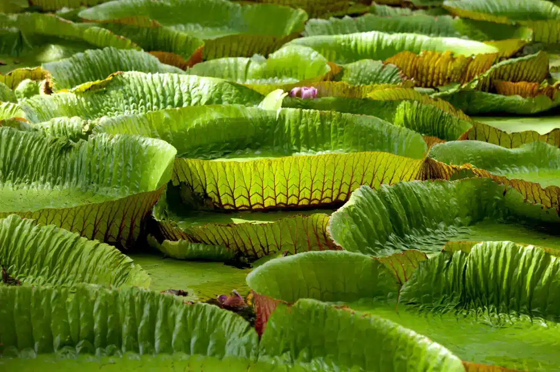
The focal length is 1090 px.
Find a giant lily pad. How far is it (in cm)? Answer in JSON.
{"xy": [270, 170], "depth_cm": 421.6}
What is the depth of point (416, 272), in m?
3.385
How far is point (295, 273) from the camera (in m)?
3.280
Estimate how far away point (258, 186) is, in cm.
423.6
